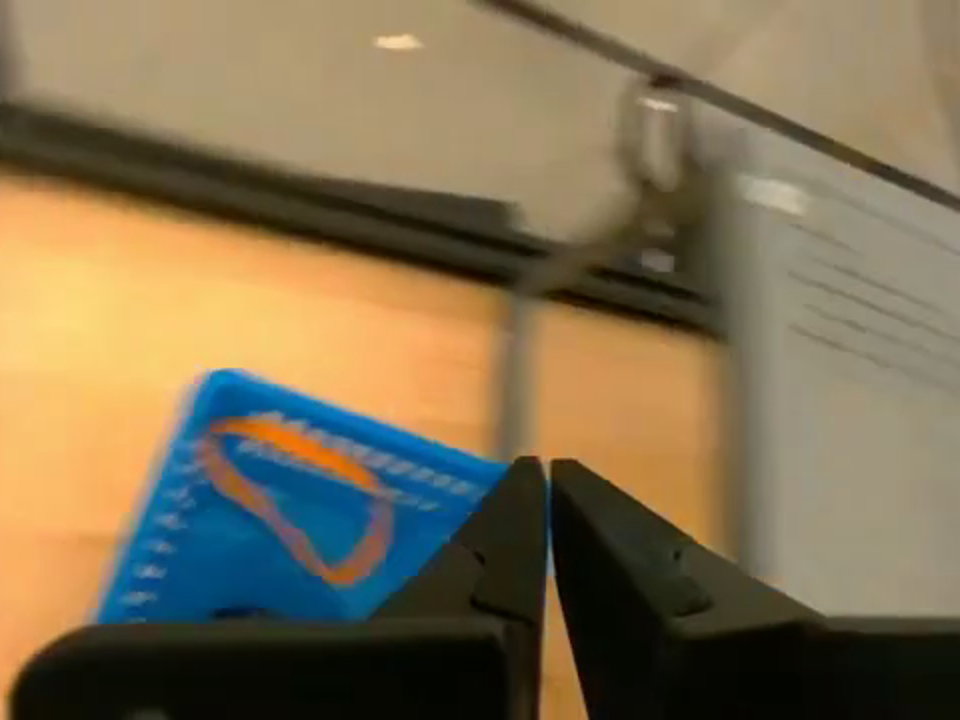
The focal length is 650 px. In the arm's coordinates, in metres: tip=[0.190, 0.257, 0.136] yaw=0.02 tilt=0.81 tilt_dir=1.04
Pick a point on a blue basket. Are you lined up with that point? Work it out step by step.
Blue basket: at (307, 507)
Where the gripper would land if lowered straight down: (325, 529)
Error right in the picture: about -0.007 m
Error up in the picture: about 0.007 m
Picture right, in the arm's axes = (cos(yaw), sin(yaw)) = (cos(0.02), sin(0.02)) = (1.000, 0.020)
Picture up, in the arm's axes = (-sin(yaw), cos(yaw)) = (-0.020, 1.000)
Move = error right * picture right + error up * picture up = -0.007 * (1.000, 0.020) + 0.007 * (-0.020, 1.000) = (-0.007, 0.007) m
Target = tip + move = (0.190, 0.257) + (-0.007, 0.007) = (0.183, 0.264) m
Length of the move = sqrt((-0.007)^2 + 0.007^2) = 0.010 m
Lined up (within 0.02 m)? 0.010 < 0.02, so yes
